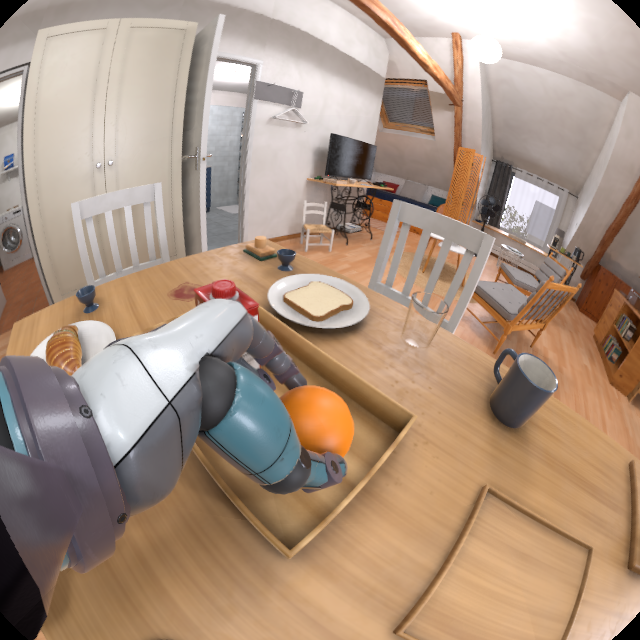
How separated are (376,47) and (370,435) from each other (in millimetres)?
4476

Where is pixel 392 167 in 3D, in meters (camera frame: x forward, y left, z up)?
(4.877, -1.581, 3.325)

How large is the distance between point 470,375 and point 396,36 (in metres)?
2.71

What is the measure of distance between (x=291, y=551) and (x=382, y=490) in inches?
4.96

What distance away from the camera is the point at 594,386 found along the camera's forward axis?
57.55 inches

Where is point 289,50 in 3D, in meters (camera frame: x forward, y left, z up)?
(1.622, 0.310, 2.736)

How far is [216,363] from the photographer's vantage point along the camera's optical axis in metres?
0.09

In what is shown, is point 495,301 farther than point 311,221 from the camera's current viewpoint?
No

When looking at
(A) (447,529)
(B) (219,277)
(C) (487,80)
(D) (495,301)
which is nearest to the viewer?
(A) (447,529)

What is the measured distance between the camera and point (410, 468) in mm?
256

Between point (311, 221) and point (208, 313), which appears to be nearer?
point (208, 313)

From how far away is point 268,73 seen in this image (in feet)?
5.53

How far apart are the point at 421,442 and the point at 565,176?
5.90 metres

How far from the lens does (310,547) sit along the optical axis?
0.579ft

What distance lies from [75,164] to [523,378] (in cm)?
190.8

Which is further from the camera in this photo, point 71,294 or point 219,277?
point 71,294

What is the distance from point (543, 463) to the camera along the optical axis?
0.24m

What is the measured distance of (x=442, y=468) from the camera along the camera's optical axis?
0.836ft

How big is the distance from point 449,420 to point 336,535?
0.717 feet

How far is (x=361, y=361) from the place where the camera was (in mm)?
398

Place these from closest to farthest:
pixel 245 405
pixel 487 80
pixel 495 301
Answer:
pixel 245 405, pixel 495 301, pixel 487 80

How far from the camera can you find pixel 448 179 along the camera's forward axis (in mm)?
4152

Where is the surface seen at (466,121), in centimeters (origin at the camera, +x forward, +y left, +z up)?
(276.6, -227.1, 307.7)
